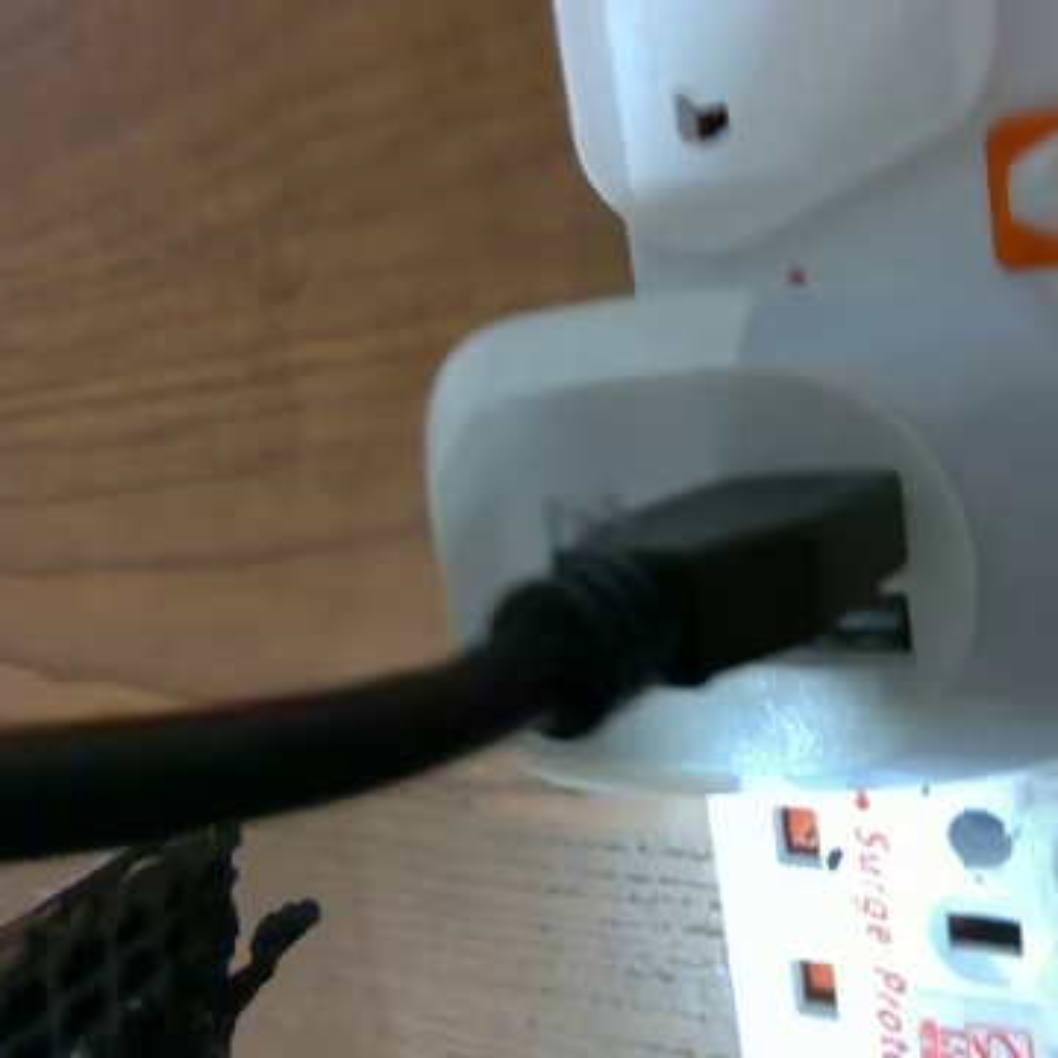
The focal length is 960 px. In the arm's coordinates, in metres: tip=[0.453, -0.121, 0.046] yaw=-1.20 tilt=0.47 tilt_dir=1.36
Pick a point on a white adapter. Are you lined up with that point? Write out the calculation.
White adapter: pixel (612, 401)
Where the gripper would land: (817, 695)
Gap right in the image ≈ -0.003 m
Gap up in the image ≈ 0.047 m
Image right, in the arm's axes = (cos(yaw), sin(yaw)) = (cos(-1.20), sin(-1.20)) = (0.362, -0.932)
Image up, in the arm's axes = (-sin(yaw), cos(yaw)) = (0.932, 0.362)
Move = gap right × image right + gap up × image up = -0.003 × (0.362, -0.932) + 0.047 × (0.932, 0.362) = (0.043, 0.020) m
Goal = tip + move = (0.453, -0.121) + (0.043, 0.020) = (0.496, -0.101) m
Distance to move = √(0.043² + 0.020²) = 0.047 m
Lined up (within 0.02 m)? 0.047 ≥ 0.02, so no
